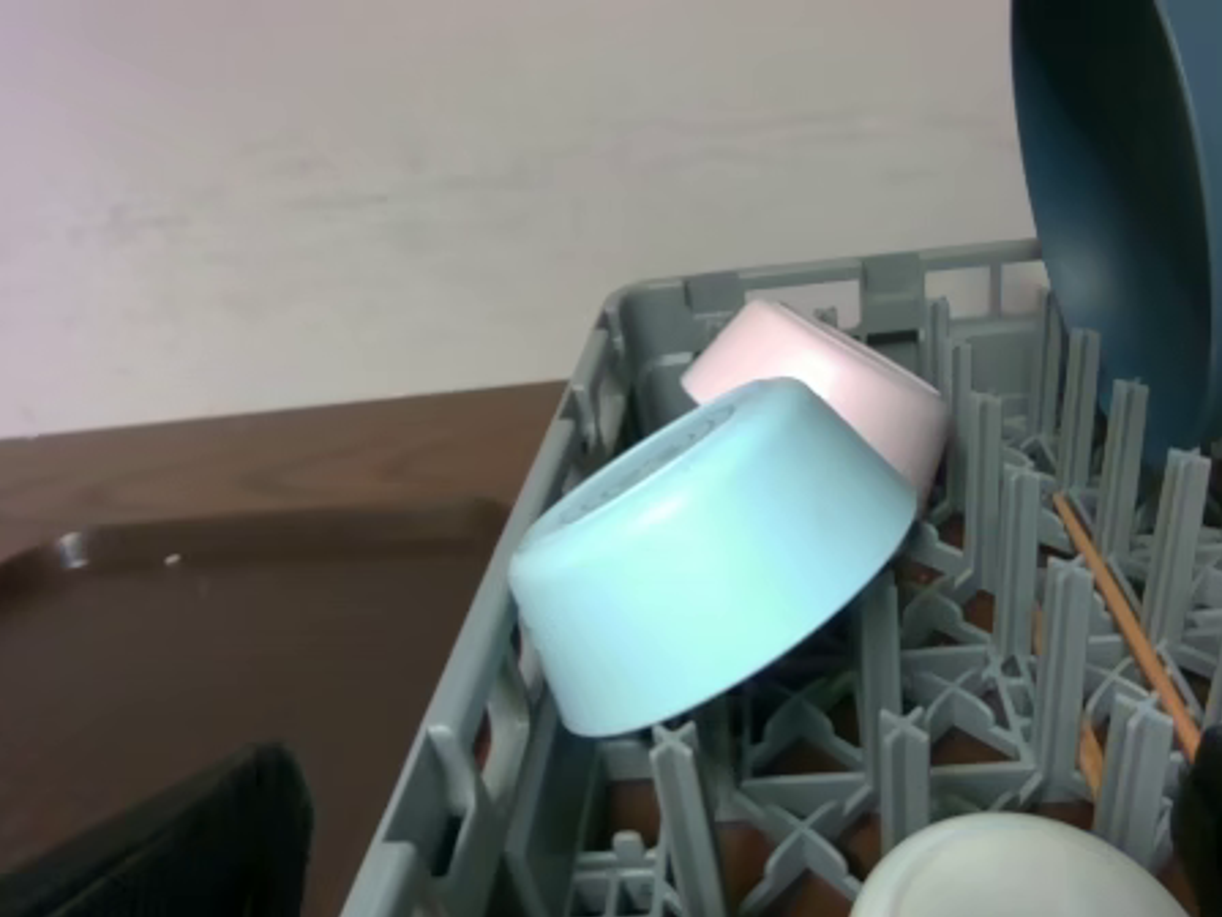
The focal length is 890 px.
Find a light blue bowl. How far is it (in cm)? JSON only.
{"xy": [716, 544], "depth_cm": 20.6}
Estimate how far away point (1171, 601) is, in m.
0.307
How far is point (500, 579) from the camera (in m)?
0.254
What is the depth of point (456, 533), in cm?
46.5
